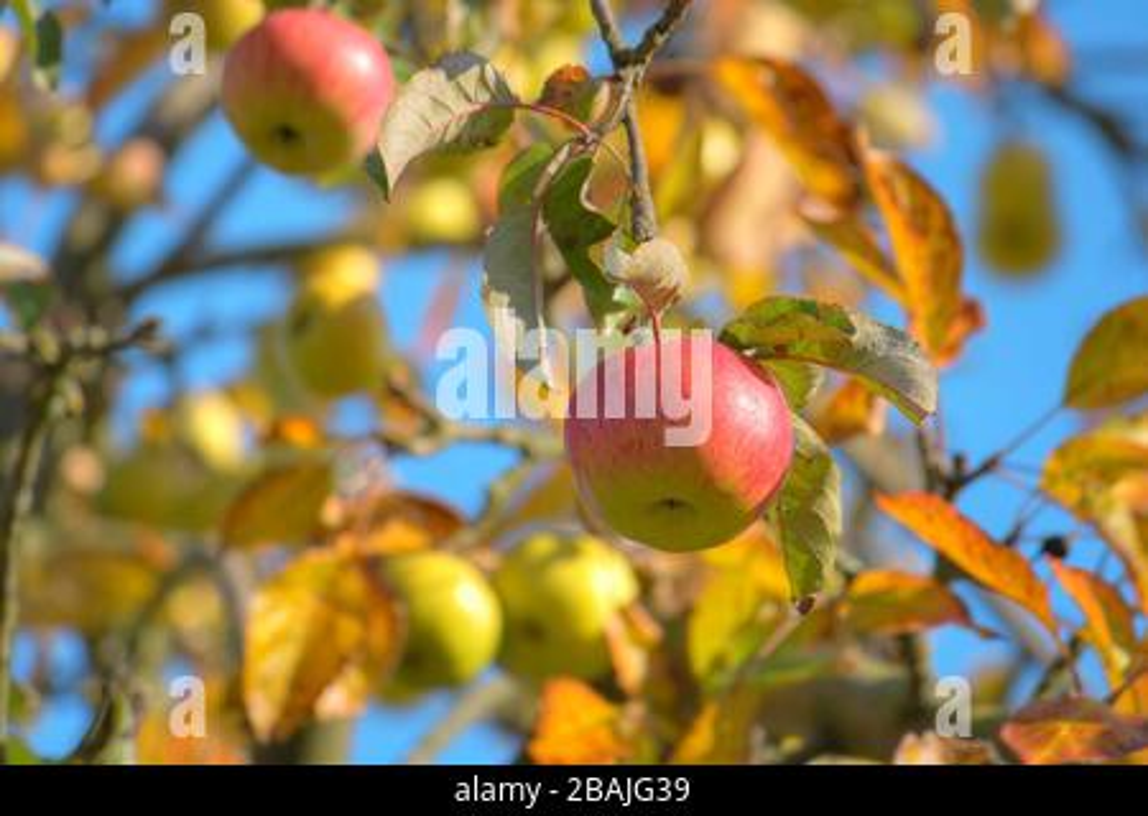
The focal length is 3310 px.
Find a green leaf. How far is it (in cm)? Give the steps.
Position in the image: (840, 348)
Opposite edges: (743, 314), (934, 383)
Size in the image = √((934 - 743)² + (383 - 314)²) = 203 px
Actual size ≈ 6.1 cm
Depth = focal length · actual size / size in the image = 3310 · 6.1 / 203 = 99.5 cm
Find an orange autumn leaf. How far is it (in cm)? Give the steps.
Position in the image: (924, 256)
Opposite edges: (886, 154), (957, 353)
Size in the image = √((957 - 886)² + (353 - 154)²) = 211 px
Actual size ≈ 7.9 cm
Depth = focal length · actual size / size in the image = 3310 · 7.9 / 211 = 123.9 cm
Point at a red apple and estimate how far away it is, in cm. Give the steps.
Position in the image: (669, 455)
Opposite edges: (567, 442), (792, 442)
Size in the image = 792 - 567 = 225 px
Actual size ≈ 6.6 cm
Depth = focal length · actual size / size in the image = 3310 · 6.6 / 225 = 97.1 cm
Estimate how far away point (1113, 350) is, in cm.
122.3
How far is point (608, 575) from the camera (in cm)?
147.3
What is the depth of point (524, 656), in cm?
147.8
